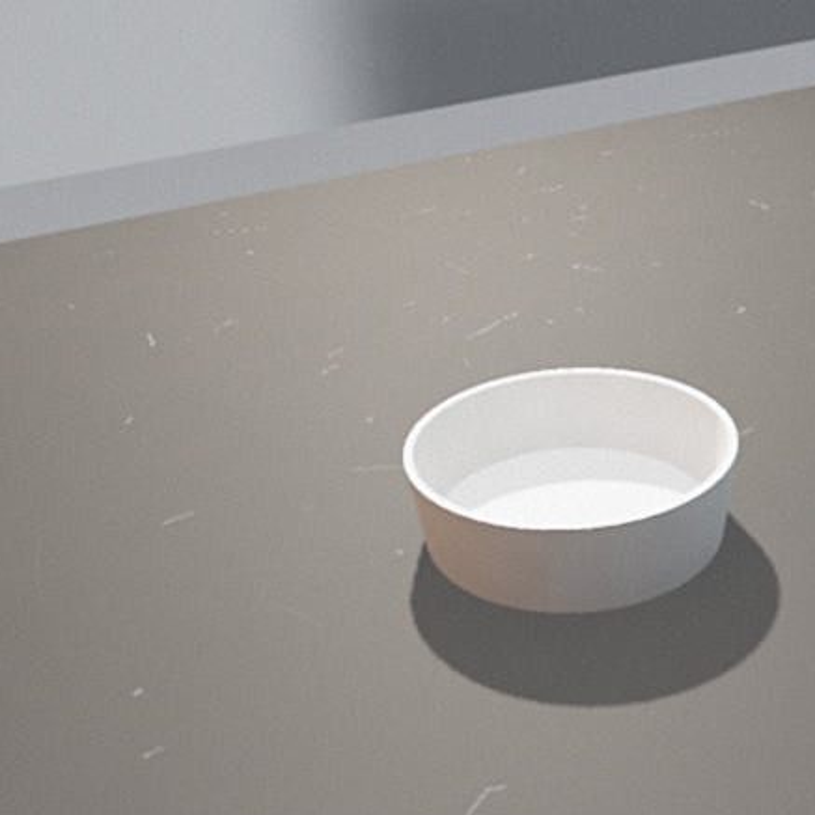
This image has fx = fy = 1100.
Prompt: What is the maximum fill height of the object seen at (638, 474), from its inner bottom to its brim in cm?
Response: 2.5 cm

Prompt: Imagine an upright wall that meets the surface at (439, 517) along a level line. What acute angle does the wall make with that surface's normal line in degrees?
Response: 85°

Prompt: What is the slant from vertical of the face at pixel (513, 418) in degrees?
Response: 6°

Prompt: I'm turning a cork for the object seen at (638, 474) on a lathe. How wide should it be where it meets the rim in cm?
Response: 8.4 cm

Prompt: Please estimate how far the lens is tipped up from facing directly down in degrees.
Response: 64°

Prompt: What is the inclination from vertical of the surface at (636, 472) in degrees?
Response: 90°

